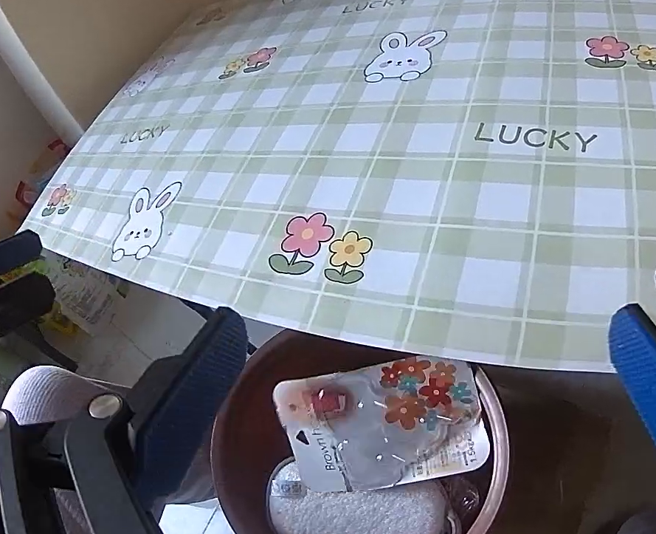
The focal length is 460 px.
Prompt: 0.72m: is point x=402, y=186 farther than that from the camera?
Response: no

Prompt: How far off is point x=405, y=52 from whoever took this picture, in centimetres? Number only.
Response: 42.3

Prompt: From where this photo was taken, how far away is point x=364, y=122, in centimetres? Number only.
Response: 38.6

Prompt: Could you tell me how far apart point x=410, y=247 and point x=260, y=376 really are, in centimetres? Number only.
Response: 22.0

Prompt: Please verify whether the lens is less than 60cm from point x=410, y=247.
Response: yes

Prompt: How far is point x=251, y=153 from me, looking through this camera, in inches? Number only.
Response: 16.6

